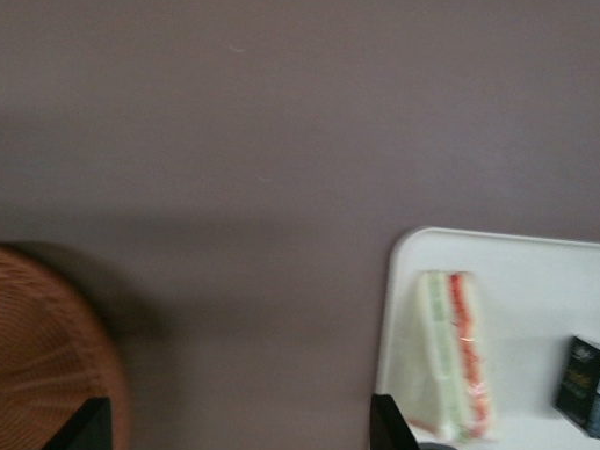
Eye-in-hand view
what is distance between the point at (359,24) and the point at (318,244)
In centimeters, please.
19.9
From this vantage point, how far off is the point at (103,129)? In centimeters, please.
40.6
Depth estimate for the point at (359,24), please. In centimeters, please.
39.6
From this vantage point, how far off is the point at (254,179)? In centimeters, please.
40.8
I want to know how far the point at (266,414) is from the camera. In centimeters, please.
42.3
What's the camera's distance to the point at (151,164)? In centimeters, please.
40.8
